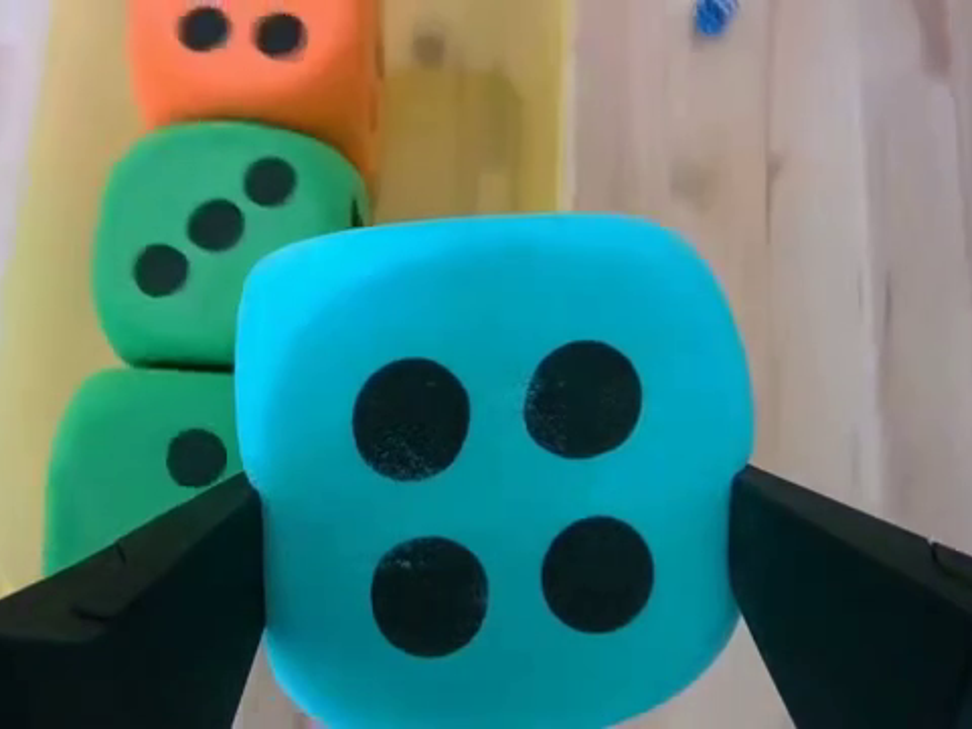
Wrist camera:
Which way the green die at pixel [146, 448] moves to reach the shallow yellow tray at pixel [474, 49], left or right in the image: right.
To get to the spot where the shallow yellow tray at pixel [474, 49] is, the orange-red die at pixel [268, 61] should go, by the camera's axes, 7.0 cm to the right, 5.0 cm up and 9.3 cm forward.
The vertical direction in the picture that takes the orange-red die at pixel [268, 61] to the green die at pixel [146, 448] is down.
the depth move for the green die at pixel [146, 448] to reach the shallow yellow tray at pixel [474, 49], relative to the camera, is farther
